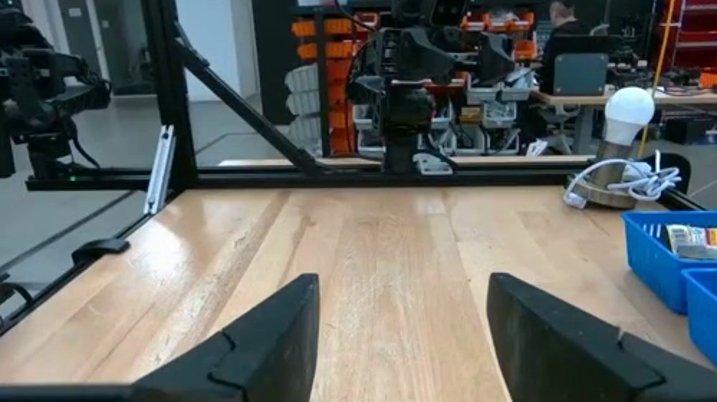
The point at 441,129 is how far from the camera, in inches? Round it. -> 93 inches.
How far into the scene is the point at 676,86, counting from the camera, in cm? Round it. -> 211 centimeters.
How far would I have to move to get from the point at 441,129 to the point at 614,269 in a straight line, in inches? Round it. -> 77 inches.
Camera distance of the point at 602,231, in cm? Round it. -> 56 centimeters.
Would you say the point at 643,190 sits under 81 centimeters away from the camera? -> Yep.
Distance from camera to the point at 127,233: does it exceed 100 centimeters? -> Nope.
